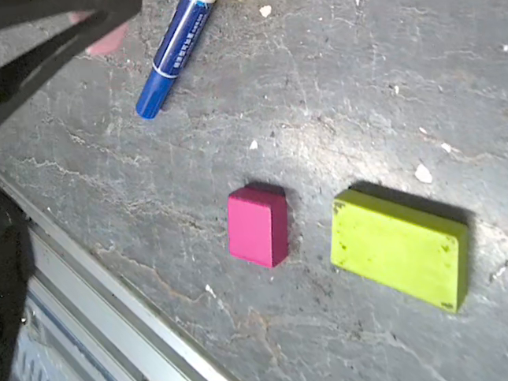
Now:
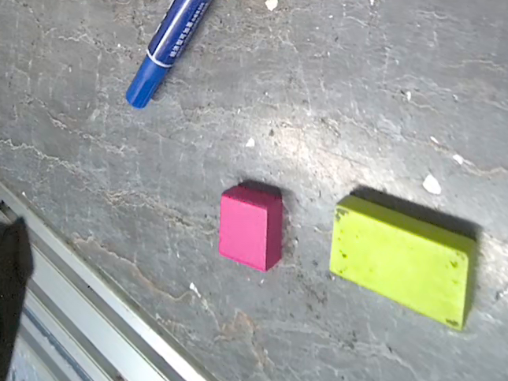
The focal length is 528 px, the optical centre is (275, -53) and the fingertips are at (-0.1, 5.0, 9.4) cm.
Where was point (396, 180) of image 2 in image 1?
[390, 172]
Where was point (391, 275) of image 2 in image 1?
[388, 263]
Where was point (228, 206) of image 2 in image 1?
[235, 207]
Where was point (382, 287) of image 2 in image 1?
[381, 276]
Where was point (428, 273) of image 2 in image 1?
[422, 258]
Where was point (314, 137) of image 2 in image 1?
[312, 136]
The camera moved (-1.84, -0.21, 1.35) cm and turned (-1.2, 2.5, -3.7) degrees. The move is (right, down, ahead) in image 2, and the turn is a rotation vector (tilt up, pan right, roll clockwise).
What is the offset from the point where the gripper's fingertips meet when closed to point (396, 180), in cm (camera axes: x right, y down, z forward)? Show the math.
Same point in image 1: (390, 172)
Lens distortion: small
With the camera's turn undone = (390, 172) rotated by (1.2, -2.5, 3.7) degrees = (351, 163)
Parallax in x = 351 − 396 = -45 px
Pixels from centre = 351 − 275 = 76 px
Depth = (focal length × move right − pixels from centre × move ahead) ÷ parallax = (528 × (-1.84) − 76 × 1.35) ÷ (-45) = (-971.52 − 102.6) ÷ (-45) = -1074.12 ÷ (-45) = 23.9 cm
Right of the camera ≈ 5.5 cm
Down from the camera ≈ 9.9 cm
From the fingertips = (right, down, depth) − fingertips = (5.5, 9.9, 23.9) − (-0.1, 5.0, 9.4) = (5.6, 4.9, 14.5) cm
Between the fingers? no
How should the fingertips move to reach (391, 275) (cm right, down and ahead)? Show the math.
Same point in image 1: (388, 263)
Lens distortion: small
With the camera's turn undone = (388, 263) rotated by (1.2, -2.5, 3.7) degrees = (343, 252)
Parallax in x = 343 − 391 = -48 px
Pixels from centre = 343 − 275 = 68 px
Depth = (focal length × move right − pixels from centre × move ahead) ÷ parallax = (528 × (-1.84) − 68 × 1.35) ÷ (-48) = (-971.52 − 91.8) ÷ (-48) = -1063.32 ÷ (-48) = 22.2 cm
Right of the camera ≈ 4.9 cm
Down from the camera ≈ 13.0 cm
From the fingertips = (right, down, depth) − fingertips = (4.9, 13.0, 22.2) − (-0.1, 5.0, 9.4) = (5.0, 8.0, 12.8) cm
Between the fingers? no
